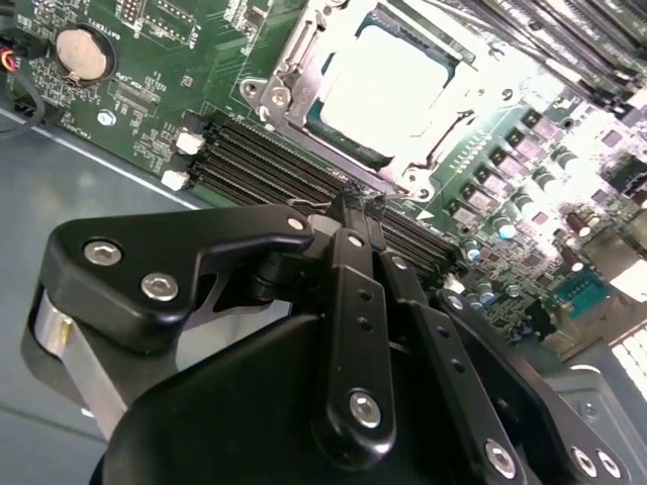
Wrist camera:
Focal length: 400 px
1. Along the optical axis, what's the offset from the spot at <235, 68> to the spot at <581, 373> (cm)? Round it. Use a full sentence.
Relative to the spot at <235, 68>, the spot at <581, 373> is further back by 3 cm.
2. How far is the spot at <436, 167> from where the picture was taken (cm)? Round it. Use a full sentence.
The spot at <436, 167> sits 18 cm from the camera.
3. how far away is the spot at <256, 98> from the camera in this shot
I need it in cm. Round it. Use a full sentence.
The distance from the camera to the spot at <256, 98> is 17 cm.
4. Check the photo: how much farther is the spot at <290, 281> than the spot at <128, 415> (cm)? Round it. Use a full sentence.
Depth-wise, the spot at <290, 281> exceeds the spot at <128, 415> by 5 cm.
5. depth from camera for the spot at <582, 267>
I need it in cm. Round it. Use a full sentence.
Relative to the camera, the spot at <582, 267> sits at a depth of 22 cm.
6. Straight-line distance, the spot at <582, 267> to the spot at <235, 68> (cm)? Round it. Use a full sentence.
The straight-line distance between the spot at <582, 267> and the spot at <235, 68> is 20 cm.
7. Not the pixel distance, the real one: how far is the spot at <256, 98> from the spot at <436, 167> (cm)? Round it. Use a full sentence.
As the crow flies, the spot at <256, 98> to the spot at <436, 167> is 9 cm.
